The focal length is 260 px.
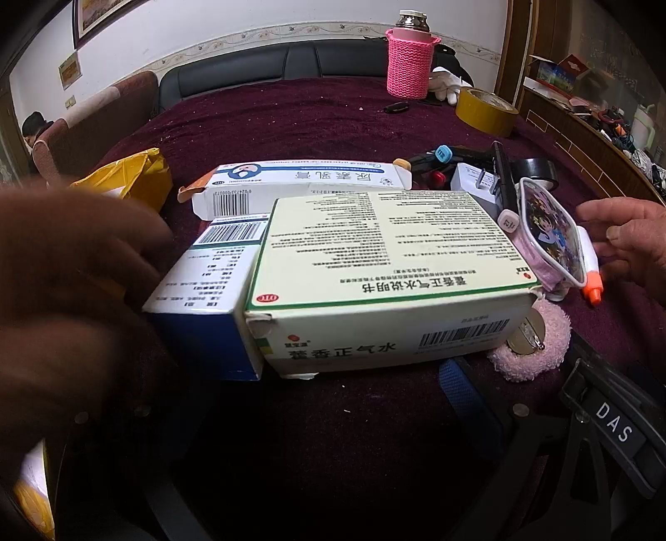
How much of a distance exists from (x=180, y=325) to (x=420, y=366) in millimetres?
107

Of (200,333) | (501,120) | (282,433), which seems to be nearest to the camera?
(200,333)

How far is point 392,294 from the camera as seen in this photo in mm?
78

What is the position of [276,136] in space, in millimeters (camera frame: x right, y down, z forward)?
(-66, -172, 268)

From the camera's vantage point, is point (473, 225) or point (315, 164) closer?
point (473, 225)

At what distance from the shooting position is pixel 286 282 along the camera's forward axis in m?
0.084

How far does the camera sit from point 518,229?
0.133 metres

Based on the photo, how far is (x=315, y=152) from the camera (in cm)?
23.8

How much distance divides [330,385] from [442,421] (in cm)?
5.7

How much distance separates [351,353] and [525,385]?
107mm

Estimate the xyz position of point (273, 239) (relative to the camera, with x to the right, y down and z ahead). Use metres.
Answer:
(-0.024, -0.017, 0.103)

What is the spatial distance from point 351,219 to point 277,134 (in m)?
0.233

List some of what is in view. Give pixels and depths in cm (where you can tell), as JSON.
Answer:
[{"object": "blue-and-white box", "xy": [207, 291], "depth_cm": 7.9}, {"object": "long white box", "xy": [308, 178], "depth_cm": 14.2}, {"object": "cluttered shelf", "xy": [603, 121]}, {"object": "pink knitted bottle", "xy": [410, 54]}, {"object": "large cream medicine box", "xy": [374, 266], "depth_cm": 8.8}]

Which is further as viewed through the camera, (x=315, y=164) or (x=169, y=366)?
(x=315, y=164)

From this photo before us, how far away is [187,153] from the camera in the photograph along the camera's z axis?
10.39 inches

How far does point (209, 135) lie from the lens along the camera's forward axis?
295mm

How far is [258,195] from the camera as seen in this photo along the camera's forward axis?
14.2 cm

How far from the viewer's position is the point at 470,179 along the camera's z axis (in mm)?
162
